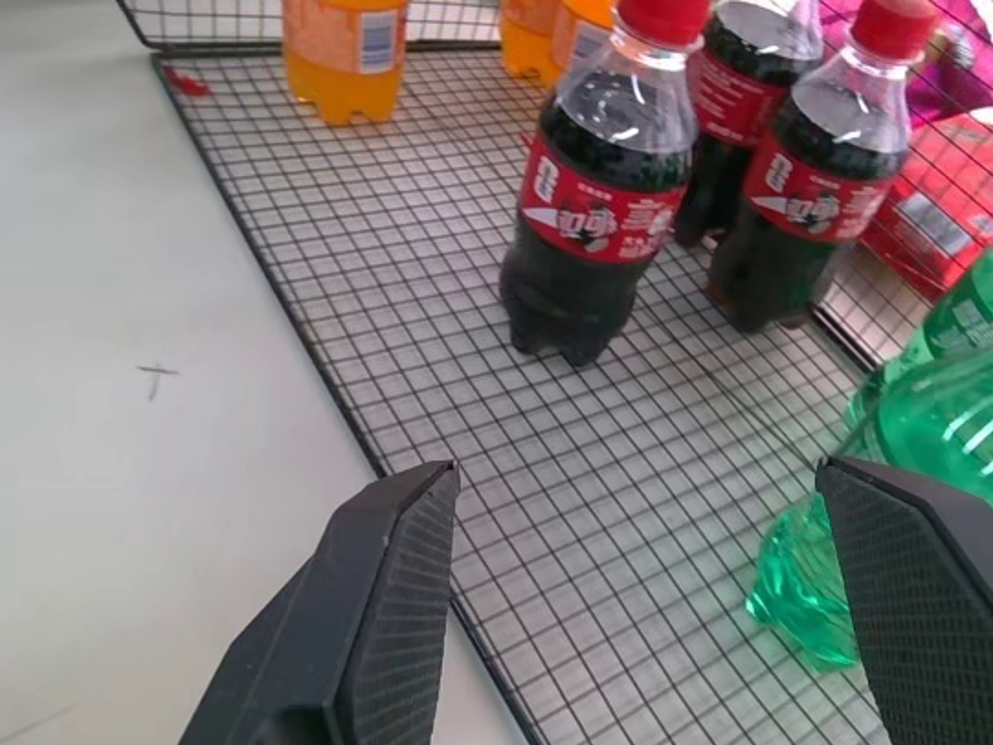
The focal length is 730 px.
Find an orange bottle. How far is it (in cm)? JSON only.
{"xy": [344, 44], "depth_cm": 35.7}
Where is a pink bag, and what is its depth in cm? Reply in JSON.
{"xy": [955, 83], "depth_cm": 43.7}
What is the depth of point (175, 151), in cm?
35.0
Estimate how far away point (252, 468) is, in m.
0.261
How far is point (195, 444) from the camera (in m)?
0.261
